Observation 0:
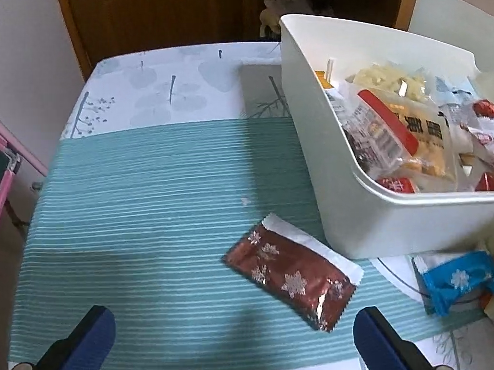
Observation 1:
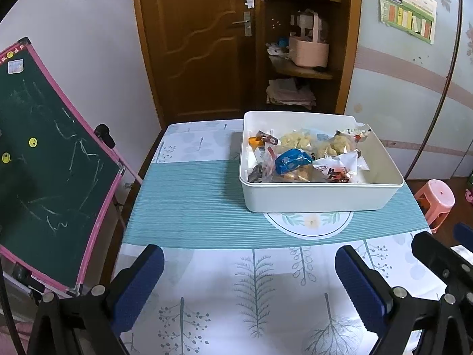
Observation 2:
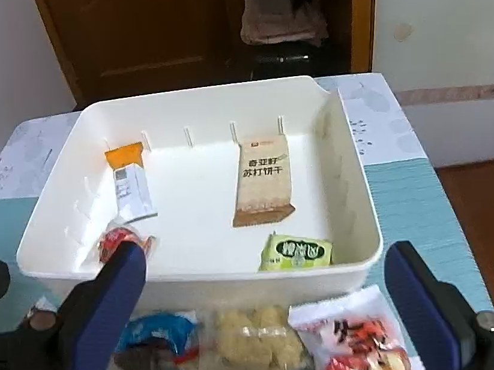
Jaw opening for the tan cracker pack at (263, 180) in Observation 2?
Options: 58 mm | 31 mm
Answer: 58 mm
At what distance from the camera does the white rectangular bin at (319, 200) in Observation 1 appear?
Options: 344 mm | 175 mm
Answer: 344 mm
